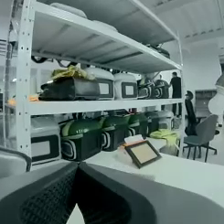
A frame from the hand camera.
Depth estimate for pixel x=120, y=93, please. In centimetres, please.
It's roughly 113.3 centimetres from the lens.
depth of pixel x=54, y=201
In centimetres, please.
Somewhere near 7.8 centimetres.
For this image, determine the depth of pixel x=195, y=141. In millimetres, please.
That's 1938 millimetres.
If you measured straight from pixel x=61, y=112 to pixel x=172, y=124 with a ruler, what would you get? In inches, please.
Roughly 60.5 inches.
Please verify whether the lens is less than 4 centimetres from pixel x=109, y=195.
no
